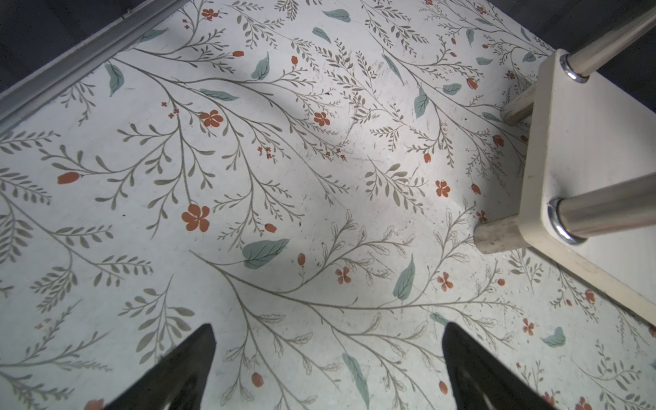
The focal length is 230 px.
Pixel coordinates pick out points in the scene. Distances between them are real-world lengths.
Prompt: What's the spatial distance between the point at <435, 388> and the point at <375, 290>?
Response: I'd say 7.4 centimetres.

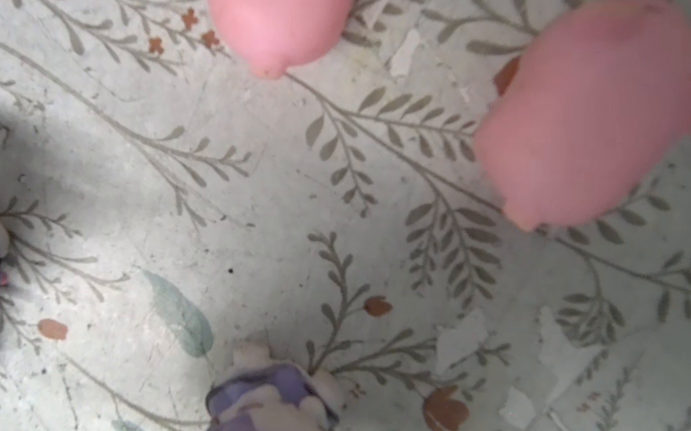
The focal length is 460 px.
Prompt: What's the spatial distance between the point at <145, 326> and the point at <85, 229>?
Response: I'd say 2.8 centimetres.

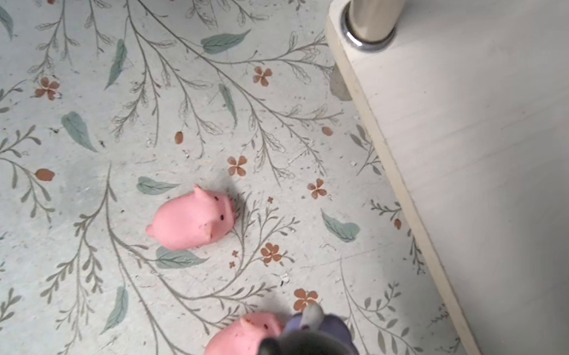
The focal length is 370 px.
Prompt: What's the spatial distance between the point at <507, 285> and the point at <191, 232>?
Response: I'd say 16.6 centimetres.

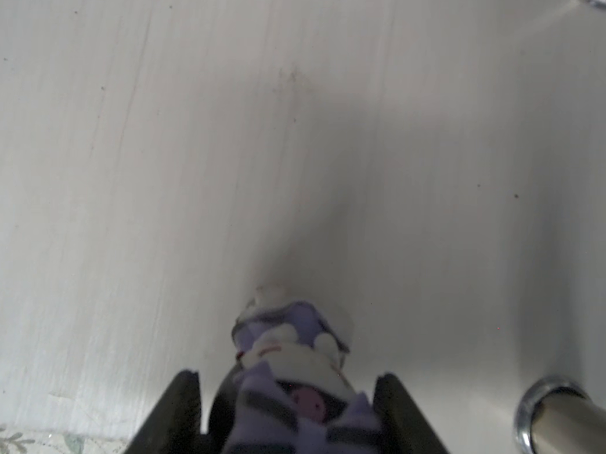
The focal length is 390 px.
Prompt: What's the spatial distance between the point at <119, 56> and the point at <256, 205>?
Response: I'd say 6.1 centimetres.

